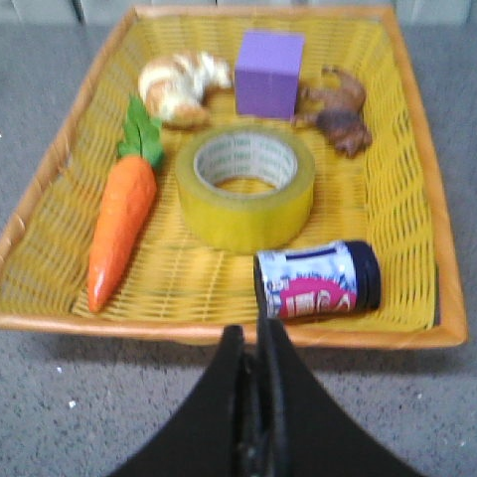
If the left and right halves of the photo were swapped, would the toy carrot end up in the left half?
No
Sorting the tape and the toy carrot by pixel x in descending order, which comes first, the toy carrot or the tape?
The tape
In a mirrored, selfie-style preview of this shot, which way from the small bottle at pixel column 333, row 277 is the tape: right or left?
Right
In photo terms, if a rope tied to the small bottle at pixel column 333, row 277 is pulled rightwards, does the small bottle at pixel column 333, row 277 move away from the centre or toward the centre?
Away from the centre
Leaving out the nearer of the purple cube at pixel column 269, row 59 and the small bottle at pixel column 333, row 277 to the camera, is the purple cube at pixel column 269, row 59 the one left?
Yes
